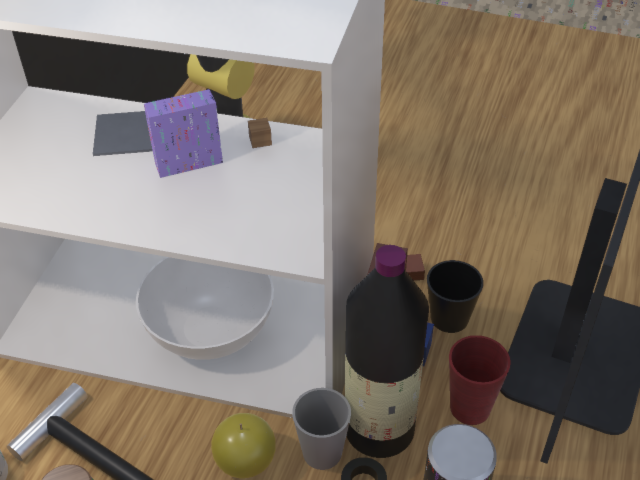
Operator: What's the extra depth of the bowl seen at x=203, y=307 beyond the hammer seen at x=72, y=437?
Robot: 15.9 cm
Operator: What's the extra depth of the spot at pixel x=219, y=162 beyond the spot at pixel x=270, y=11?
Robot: 26.0 cm
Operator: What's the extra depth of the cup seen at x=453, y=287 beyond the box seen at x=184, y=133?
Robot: 22.5 cm
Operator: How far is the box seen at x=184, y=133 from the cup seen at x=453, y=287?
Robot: 44.7 cm
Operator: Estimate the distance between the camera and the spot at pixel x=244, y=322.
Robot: 119.4 cm
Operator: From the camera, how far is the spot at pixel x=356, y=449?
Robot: 106.9 cm
